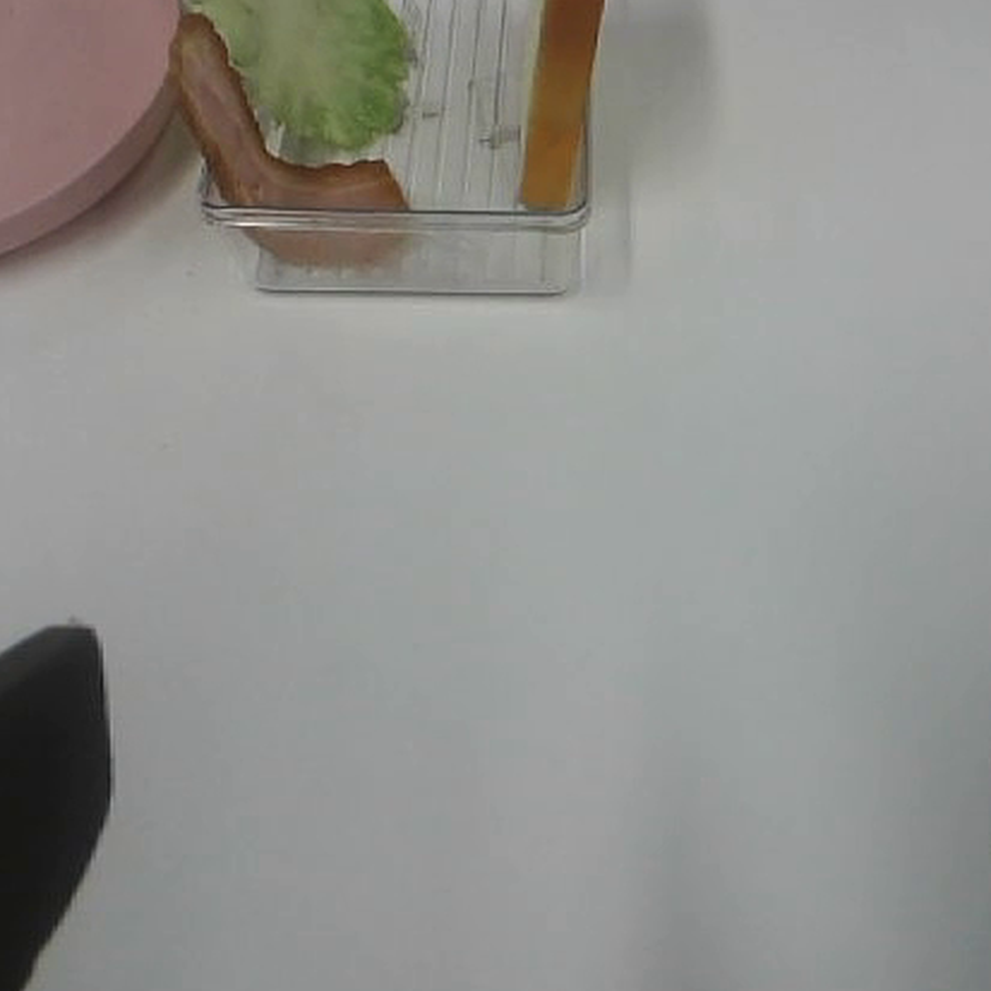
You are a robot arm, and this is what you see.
What's the along-axis gap between the gripper tips and the bread slice at x=562, y=92? Roughly is fine.
About 32 cm
The bread slice at x=562, y=92: does the gripper go up or down in its camera picture to point straight at it?
Up
